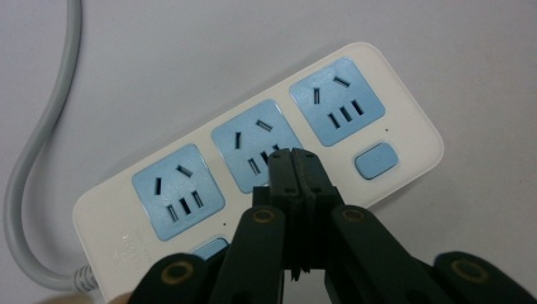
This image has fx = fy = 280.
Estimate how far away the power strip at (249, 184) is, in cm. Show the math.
Actual span ≈ 16.6 cm
Edges: (94, 270), (411, 96)
Apparent span = √((411 − 94)² + (270 − 96)²) = 362 px
Depth = focal length × actual span / apparent span = 280 × 16.6 / 362 = 12.8 cm
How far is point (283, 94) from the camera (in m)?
0.13
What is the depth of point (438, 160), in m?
0.12
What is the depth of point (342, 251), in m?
0.07
